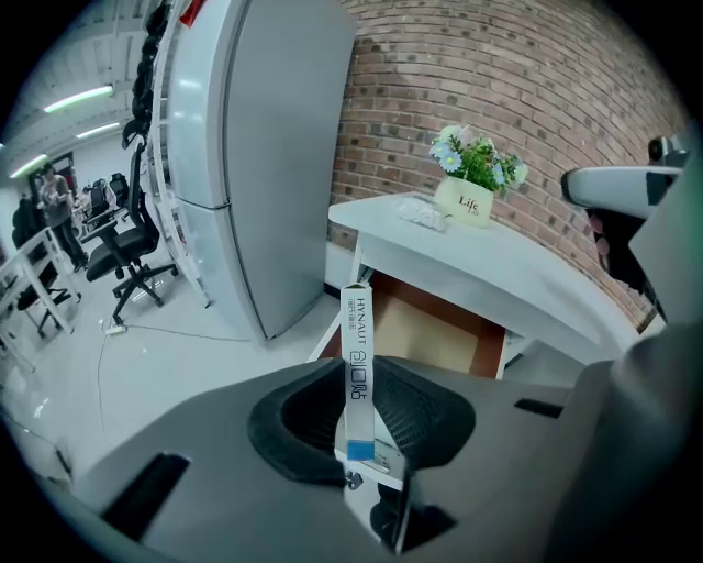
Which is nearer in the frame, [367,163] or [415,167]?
[415,167]

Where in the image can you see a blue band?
[357, 364]

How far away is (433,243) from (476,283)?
3.71 inches

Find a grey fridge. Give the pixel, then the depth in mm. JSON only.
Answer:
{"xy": [265, 155], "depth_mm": 378}

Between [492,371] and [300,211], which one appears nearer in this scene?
[492,371]

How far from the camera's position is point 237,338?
75.9cm

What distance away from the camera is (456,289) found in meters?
0.210

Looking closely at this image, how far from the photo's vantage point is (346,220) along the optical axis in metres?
0.183

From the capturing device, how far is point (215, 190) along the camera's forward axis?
30.9 cm

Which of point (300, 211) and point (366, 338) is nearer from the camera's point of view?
point (366, 338)

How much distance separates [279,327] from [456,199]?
903mm

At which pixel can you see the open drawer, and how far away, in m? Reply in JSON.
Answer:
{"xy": [434, 335], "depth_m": 0.336}

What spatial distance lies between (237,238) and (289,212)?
219mm

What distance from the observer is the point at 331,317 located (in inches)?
38.81

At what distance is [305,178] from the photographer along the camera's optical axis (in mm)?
564

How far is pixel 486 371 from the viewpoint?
246 millimetres

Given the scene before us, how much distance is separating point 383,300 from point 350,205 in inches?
9.51

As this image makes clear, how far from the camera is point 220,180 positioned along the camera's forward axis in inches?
12.08

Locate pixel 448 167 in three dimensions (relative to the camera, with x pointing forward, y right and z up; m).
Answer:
(0.222, 0.160, 0.187)

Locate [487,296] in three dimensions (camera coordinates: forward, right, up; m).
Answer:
(0.188, 0.183, -0.023)
